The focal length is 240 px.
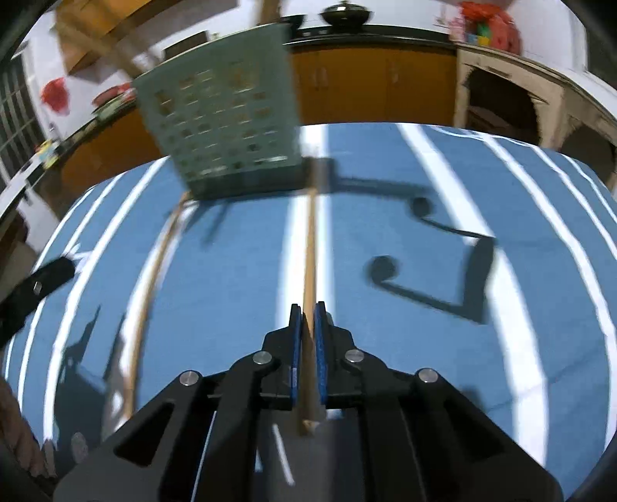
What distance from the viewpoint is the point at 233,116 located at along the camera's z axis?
0.16 metres

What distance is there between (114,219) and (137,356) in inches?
9.05

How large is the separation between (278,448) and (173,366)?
81 mm

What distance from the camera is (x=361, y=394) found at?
0.204 ft

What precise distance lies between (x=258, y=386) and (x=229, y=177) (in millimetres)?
189

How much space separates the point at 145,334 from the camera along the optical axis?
13.6 cm

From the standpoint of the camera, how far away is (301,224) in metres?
0.18

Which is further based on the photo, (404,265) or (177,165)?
(177,165)

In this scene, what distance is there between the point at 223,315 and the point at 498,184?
0.28 meters

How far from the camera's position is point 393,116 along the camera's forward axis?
1175mm

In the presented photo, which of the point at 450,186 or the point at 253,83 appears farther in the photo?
the point at 450,186

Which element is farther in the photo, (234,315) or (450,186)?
(450,186)

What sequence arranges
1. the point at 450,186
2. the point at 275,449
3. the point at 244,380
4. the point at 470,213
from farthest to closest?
the point at 450,186
the point at 470,213
the point at 275,449
the point at 244,380

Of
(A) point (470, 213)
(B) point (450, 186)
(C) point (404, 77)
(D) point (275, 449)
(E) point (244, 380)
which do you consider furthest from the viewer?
(C) point (404, 77)

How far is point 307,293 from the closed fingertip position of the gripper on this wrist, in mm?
17

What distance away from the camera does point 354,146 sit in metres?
0.25

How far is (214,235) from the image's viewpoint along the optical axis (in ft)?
0.62

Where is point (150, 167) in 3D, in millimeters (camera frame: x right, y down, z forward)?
(-274, -144, 328)

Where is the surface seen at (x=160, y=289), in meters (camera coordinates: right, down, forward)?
(-0.116, 0.031, 0.160)

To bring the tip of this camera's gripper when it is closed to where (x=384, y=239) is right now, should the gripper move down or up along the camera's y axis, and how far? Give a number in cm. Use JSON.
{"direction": "up", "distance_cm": 4.4}

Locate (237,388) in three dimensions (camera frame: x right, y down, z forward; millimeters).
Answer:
(-22, 42, 62)

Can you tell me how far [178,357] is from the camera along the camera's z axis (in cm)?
12.4

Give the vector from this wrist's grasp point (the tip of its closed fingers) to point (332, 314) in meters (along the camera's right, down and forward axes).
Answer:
(0.013, 0.000, 0.003)

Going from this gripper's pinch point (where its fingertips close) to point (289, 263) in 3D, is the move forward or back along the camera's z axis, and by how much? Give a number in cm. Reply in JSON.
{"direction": "forward", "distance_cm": 3.0}

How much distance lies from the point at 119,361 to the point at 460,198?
0.31 metres

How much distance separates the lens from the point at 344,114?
3.938 ft

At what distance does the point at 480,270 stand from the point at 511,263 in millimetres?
34
